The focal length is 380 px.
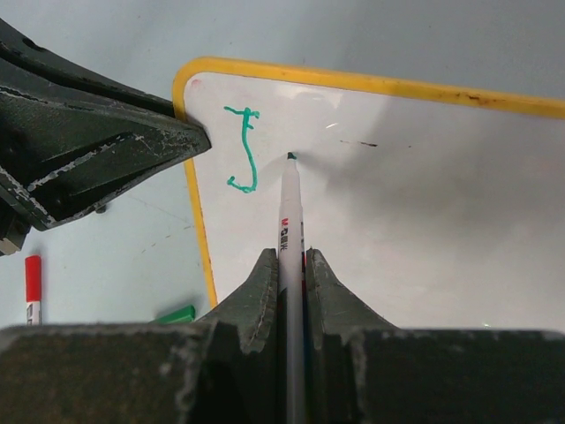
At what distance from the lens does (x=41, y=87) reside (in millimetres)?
154

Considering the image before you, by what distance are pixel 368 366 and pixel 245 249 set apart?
0.666ft

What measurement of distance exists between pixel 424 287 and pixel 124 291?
0.261m

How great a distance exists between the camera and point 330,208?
194 mm

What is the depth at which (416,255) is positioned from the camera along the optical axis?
0.193m

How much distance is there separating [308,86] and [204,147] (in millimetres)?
63

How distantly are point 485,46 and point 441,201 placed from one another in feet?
0.767

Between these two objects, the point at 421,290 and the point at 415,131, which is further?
the point at 421,290

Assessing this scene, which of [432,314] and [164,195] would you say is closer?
[432,314]

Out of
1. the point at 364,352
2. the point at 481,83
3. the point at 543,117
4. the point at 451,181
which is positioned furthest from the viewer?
the point at 481,83

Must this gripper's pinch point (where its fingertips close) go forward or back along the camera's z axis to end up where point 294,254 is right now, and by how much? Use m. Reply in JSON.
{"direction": "back", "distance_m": 0.021}

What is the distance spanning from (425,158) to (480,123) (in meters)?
0.025

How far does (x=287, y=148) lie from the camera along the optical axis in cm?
18.2

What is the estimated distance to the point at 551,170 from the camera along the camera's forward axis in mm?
147

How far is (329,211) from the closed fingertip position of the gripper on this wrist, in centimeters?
5.3

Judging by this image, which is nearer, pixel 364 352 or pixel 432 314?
pixel 364 352

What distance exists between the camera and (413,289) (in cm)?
20.7

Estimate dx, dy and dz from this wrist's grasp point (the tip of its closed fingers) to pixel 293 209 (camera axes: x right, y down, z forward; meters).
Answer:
(0.000, -0.019, 0.006)

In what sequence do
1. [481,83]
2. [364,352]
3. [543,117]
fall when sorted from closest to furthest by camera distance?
[364,352]
[543,117]
[481,83]

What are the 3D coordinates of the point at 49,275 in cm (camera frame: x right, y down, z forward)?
(-21.8, 5.9, 36.0)

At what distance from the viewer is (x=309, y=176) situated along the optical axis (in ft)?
0.613

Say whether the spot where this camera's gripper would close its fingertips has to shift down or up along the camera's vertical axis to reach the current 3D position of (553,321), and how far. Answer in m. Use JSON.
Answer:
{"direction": "down", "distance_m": 0.038}

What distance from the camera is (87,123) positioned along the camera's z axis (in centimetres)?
16.6

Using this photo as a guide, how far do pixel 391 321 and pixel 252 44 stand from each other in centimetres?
28.5

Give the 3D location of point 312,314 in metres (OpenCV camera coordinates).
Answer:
(0.007, 0.023, 0.085)

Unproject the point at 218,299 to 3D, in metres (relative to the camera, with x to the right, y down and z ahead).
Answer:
(-0.046, 0.063, 0.273)

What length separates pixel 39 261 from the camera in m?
0.362
